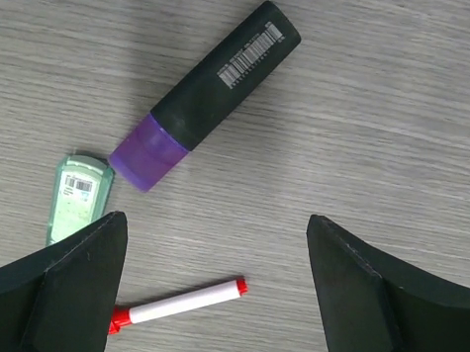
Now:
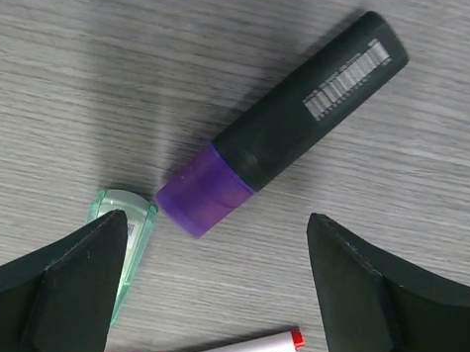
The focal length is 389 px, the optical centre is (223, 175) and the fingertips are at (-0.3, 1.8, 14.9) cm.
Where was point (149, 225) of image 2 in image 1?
[106, 183]
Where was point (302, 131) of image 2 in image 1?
[219, 98]
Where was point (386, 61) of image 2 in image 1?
[280, 39]
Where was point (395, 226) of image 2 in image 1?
[315, 182]
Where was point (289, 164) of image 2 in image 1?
[214, 128]
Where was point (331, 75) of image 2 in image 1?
[238, 52]
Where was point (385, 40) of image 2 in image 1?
[278, 22]
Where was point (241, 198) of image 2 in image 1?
[178, 157]
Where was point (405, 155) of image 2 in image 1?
[314, 119]
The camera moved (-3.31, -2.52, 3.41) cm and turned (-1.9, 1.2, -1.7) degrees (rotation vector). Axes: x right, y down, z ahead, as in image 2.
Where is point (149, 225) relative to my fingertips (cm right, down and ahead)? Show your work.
Match in image 1: (106, 183)
Lens distortion: small
Corrected for the turn = (106, 183) rotated by (1.9, -1.2, 1.7) degrees = (97, 166)
Disparity in y = 166 - 225 = -59 px
Pixels from centre = 166 - 175 = -9 px
Depth = (focal length * move down - pixels from centre * move ahead) / disparity = (389 * (-2.52) - (-9) * 3.41) / (-59) = (-980.28 - (-30.69)) / (-59) = -949.59 / (-59) = 16.1 cm
Right of the camera = (x - centre x) * depth / focal length = (149 - 223) * 16.1 / 389 = -3.1 cm
Down from the camera = (y - centre y) * depth / focal length = (225 - 175) * 16.1 / 389 = 2.1 cm
From the fingertips = (right, down, depth) - fingertips = (-3.1, 2.1, 16.1) - (-0.3, 1.8, 14.9) = (-2.8, 0.3, 1.2) cm
Between the fingers? maybe
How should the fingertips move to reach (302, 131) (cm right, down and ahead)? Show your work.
Match in image 1: (219, 98)
Lens distortion: small
Corrected for the turn = (219, 98) rotated by (1.9, -1.2, 1.7) degrees = (213, 84)
Disparity in x = 213 - 302 = -89 px
Pixels from centre = 213 - 223 = -10 px
Depth = (focal length * move right - pixels from centre * move ahead) / disparity = (389 * (-3.31) - (-10) * 3.41) / (-89) = (-1287.59 - (-34.1)) / (-89) = -1253.49 / (-89) = 14.1 cm
Right of the camera = (x - centre x) * depth / focal length = (302 - 223) * 14.1 / 389 = 2.9 cm
Down from the camera = (y - centre y) * depth / focal length = (131 - 175) * 14.1 / 389 = -1.6 cm
From the fingertips = (right, down, depth) - fingertips = (2.9, -1.6, 14.1) - (-0.3, 1.8, 14.9) = (3.2, -3.4, -0.8) cm
Between the fingers? no
